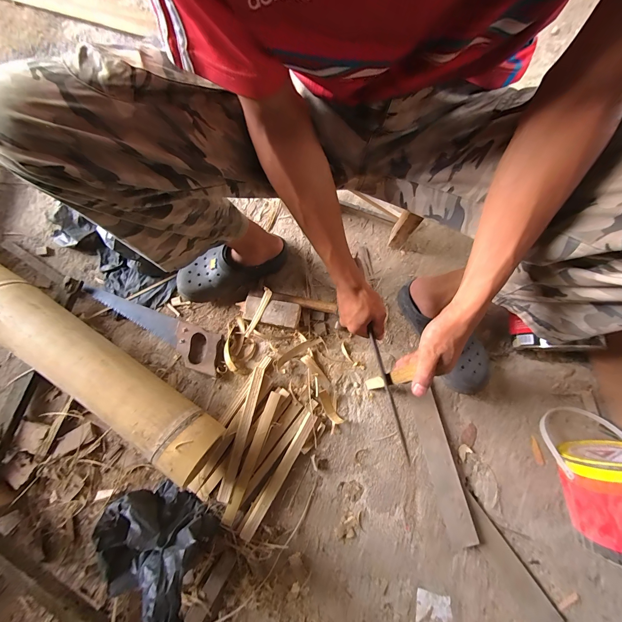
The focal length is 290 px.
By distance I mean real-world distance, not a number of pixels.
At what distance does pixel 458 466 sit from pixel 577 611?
332 millimetres

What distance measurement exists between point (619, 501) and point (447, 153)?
61.3cm

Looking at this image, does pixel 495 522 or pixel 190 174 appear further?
pixel 495 522

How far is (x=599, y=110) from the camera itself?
0.854 ft

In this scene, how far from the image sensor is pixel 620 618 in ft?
1.851

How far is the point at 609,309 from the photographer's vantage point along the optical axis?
39.2cm

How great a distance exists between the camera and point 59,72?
286 mm

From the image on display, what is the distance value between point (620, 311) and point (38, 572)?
105.5 cm

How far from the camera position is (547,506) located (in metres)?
0.599

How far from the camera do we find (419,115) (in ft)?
1.190

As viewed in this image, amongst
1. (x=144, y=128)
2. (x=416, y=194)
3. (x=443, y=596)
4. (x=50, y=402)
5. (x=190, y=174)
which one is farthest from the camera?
(x=50, y=402)

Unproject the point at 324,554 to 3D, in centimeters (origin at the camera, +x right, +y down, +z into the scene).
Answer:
(2.7, 49.7, 59.5)

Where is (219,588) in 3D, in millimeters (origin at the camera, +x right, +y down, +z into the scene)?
(-177, 540, 567)

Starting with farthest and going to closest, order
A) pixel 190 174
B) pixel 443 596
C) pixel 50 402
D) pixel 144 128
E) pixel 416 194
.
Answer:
pixel 50 402, pixel 443 596, pixel 416 194, pixel 190 174, pixel 144 128

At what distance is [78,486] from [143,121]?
2.374 feet

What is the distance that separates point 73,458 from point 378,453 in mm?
655

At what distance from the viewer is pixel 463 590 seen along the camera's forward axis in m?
0.581

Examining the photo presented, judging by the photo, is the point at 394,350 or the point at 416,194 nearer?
the point at 416,194

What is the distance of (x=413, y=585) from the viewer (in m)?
0.584

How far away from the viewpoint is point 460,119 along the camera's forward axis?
370 millimetres

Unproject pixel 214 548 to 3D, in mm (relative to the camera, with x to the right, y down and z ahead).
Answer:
(-194, 476, 585)

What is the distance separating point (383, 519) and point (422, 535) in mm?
83

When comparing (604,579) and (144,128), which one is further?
(604,579)
